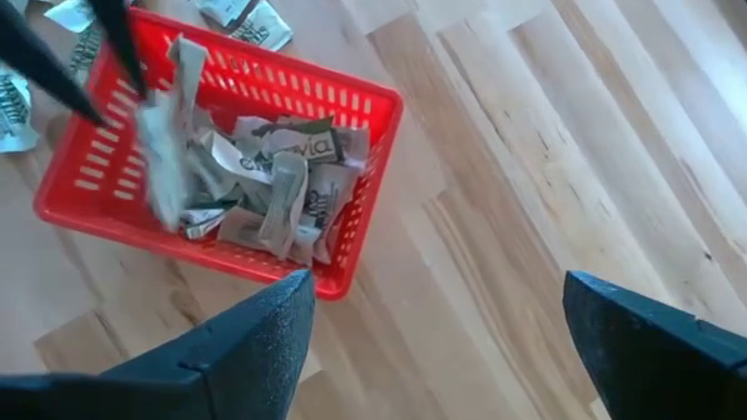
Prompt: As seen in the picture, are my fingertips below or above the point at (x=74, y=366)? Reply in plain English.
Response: The fingertips appear above the point at (x=74, y=366) in the picture.

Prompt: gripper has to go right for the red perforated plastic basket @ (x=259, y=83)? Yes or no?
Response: No.

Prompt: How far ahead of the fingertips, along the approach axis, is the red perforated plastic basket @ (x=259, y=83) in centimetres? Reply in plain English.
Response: For the fingertips to be even with the red perforated plastic basket @ (x=259, y=83), the arm must advance 14.1 cm.

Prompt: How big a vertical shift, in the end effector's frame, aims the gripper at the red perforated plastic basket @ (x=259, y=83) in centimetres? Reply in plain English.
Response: Looking through the wrist camera, the vertical separation between the gripper's forward line and the red perforated plastic basket @ (x=259, y=83) is 4.6 cm up.

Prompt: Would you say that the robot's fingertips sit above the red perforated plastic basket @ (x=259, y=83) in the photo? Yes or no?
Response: No.

